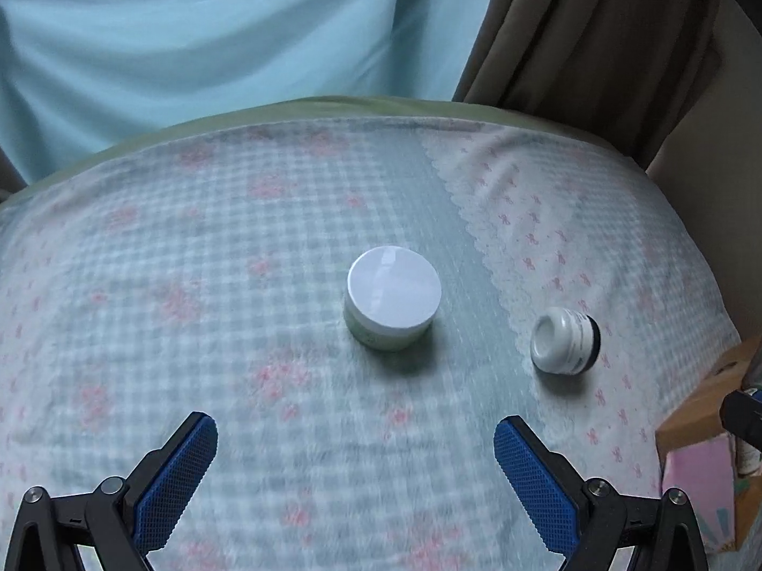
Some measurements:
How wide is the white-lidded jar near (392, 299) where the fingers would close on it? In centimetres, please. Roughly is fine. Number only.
7

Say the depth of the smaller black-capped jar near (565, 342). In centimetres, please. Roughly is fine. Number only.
22

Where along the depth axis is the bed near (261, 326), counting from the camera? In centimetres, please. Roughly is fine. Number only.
25

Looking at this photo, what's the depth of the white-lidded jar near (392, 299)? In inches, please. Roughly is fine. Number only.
9

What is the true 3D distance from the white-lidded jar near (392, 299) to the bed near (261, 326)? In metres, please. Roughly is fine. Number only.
0.10

